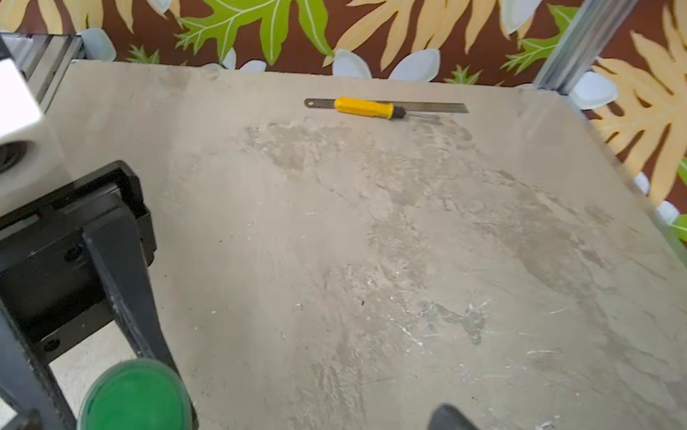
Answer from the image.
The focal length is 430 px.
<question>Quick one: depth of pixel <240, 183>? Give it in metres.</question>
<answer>0.466 m</answer>
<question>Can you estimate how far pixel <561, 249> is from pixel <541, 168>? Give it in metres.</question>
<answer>0.118 m</answer>
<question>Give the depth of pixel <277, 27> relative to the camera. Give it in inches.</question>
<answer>24.0 in</answer>
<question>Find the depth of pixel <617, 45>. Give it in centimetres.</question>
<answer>68.5 cm</answer>
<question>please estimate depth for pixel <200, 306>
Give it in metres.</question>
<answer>0.371 m</answer>
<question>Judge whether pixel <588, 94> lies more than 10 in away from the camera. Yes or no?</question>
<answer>yes</answer>
